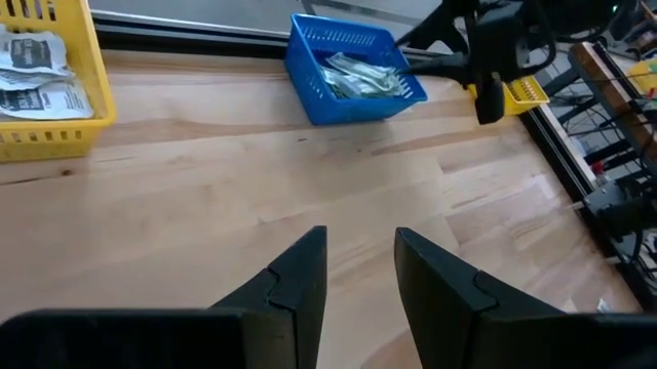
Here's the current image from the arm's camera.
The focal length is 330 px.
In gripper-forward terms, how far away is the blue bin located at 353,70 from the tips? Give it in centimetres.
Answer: Something like 31.6 cm.
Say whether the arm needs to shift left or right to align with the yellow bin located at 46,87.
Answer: Going by the photo, left.
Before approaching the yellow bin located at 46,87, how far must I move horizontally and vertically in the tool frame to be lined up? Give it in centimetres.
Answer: Go 19.2 cm to the left and 4.4 cm up.
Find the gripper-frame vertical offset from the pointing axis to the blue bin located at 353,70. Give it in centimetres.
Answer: The up/down offset of the blue bin located at 353,70 from the tool axis, in the tool frame, is 5.2 cm up.
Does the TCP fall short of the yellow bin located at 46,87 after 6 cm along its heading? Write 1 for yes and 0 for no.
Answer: 1
